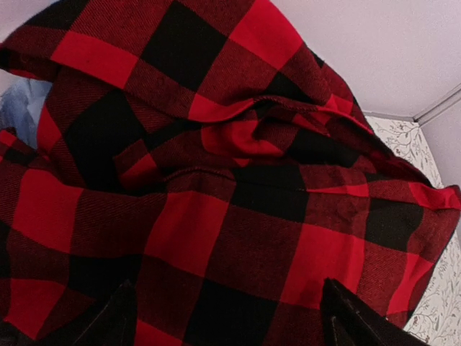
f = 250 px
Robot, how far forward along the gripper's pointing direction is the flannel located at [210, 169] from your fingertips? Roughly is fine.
4 cm

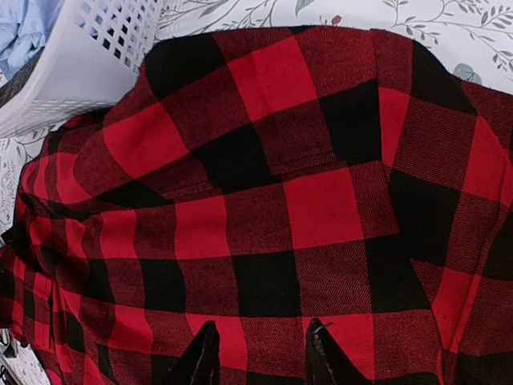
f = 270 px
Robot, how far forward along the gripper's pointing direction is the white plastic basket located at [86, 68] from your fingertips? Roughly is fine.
9 cm

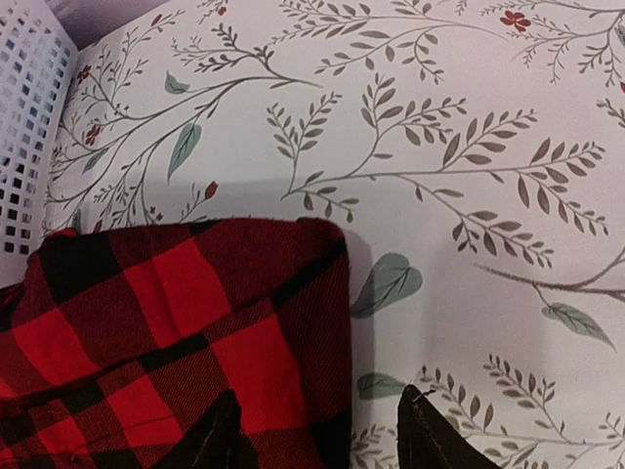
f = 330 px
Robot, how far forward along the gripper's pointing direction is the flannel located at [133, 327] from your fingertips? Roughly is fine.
3 cm

